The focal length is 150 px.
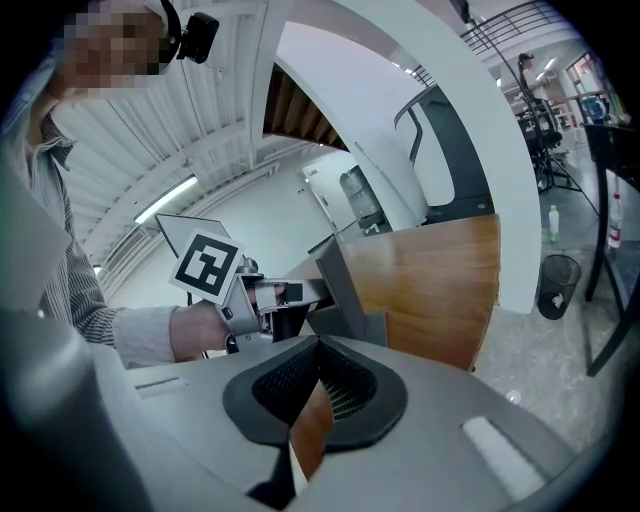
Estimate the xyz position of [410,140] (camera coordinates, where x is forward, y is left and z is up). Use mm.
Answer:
(920, -716, 927)

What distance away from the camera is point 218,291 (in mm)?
122

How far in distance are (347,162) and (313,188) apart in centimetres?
155.5

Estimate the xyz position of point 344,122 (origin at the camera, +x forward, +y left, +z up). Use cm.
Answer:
(101.9, -20.3, 113.4)

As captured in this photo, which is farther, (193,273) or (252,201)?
(252,201)

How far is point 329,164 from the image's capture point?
4048mm

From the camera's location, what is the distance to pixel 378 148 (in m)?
1.114

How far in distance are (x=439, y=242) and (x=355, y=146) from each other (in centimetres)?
115.6

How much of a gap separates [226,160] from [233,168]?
1.302 ft

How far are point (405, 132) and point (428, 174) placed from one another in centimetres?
38.8

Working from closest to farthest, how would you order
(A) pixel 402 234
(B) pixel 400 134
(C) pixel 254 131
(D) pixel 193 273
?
(D) pixel 193 273 → (A) pixel 402 234 → (B) pixel 400 134 → (C) pixel 254 131

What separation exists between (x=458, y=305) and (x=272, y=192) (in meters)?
3.974

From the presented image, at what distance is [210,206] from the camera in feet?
9.317

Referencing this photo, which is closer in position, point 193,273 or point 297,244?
point 193,273

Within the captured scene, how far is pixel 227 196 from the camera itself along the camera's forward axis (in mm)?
3001

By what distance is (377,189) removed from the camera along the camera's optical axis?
1.186 m

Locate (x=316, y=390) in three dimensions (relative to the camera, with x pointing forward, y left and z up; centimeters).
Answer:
(18.9, 0.6, -20.7)

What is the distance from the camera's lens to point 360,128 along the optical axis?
3.495 feet

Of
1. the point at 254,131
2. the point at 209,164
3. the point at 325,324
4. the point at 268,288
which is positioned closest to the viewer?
the point at 268,288

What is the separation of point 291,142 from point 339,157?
6.068 ft

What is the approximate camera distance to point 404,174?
1.196m

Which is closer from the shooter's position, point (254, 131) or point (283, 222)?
point (254, 131)

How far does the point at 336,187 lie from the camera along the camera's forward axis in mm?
4124
